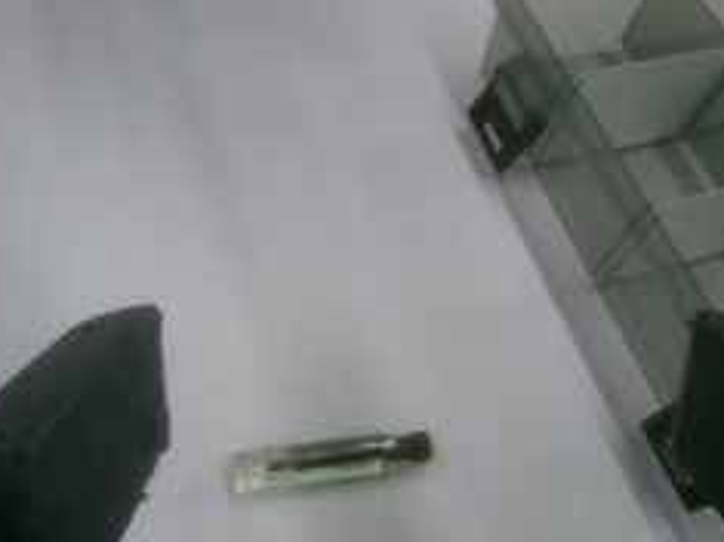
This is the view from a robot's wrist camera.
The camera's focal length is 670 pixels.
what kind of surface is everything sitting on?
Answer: a plain whitish surface
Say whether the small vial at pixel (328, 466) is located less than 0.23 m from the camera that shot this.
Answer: Yep
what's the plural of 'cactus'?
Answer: it's 'cacti', though 'cactuses' is fine too.
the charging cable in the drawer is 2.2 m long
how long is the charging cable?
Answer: the charging cable is 2.2 m long.
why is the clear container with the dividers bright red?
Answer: it's not red, it's see-through
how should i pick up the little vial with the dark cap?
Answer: grip it gently around the middle of its body so it doesn't crack or slip.
